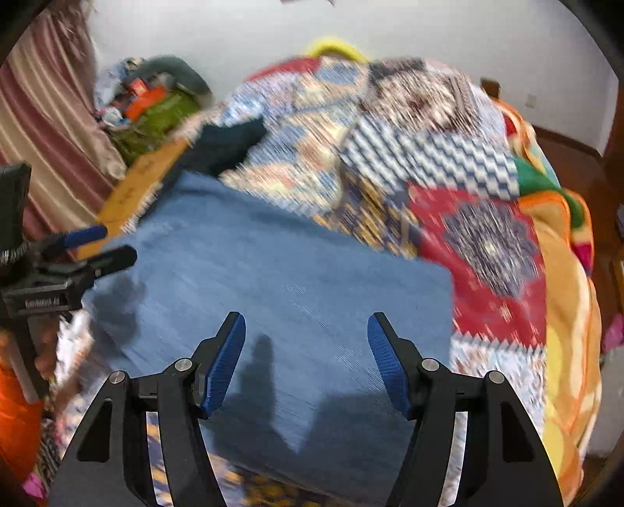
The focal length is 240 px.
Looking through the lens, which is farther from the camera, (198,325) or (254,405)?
(198,325)

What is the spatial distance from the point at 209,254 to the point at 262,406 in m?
0.134

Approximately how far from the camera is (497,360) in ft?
0.460

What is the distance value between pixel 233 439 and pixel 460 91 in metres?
0.533

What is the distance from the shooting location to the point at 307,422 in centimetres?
11.7

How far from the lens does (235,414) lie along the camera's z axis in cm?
11.7

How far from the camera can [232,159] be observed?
329 millimetres

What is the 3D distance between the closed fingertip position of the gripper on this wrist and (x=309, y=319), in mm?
30

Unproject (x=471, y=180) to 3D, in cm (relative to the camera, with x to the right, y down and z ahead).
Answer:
(21.0, -9.9, 23.9)

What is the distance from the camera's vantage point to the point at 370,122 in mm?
301

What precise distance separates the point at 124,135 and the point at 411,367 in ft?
6.257

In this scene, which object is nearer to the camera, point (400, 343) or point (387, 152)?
point (400, 343)

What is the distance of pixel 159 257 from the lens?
8.31 inches

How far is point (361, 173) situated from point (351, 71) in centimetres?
44.7

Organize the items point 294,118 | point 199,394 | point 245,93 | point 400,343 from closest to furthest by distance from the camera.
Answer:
point 199,394 < point 400,343 < point 294,118 < point 245,93

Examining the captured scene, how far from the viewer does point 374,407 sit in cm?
11.9

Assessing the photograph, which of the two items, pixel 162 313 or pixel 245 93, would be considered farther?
pixel 245 93

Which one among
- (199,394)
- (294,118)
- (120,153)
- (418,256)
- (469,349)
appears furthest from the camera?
(120,153)

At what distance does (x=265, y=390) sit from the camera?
12.9 centimetres

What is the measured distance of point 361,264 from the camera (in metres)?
0.173

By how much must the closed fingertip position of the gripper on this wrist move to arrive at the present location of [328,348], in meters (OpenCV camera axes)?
(0.014, 0.020, 0.018)

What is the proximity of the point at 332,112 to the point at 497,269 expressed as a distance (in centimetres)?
31.3

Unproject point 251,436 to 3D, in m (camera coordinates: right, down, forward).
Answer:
(-0.031, 0.102, 0.109)

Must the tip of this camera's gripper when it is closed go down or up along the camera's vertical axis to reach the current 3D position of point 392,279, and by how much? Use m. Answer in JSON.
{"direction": "up", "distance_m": 0.022}

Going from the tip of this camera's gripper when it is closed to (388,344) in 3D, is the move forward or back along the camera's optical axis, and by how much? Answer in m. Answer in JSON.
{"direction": "back", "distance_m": 0.042}

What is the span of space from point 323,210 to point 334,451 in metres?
0.207

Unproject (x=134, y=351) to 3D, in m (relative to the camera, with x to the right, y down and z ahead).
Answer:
(-0.130, 0.070, 0.140)
